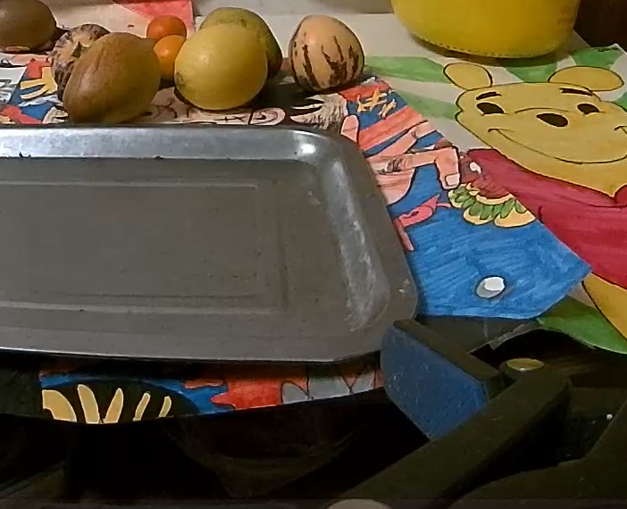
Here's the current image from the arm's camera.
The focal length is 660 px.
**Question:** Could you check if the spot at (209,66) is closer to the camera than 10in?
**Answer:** Nope

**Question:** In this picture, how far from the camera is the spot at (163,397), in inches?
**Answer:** Roughly 8.1in.

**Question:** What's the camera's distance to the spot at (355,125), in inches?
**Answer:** That's 15.8in.

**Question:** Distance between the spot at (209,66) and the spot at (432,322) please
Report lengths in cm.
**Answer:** The distance is about 24.5cm.

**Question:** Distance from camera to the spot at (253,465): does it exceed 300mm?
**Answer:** Nope

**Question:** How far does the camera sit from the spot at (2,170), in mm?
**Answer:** It's 337mm away.

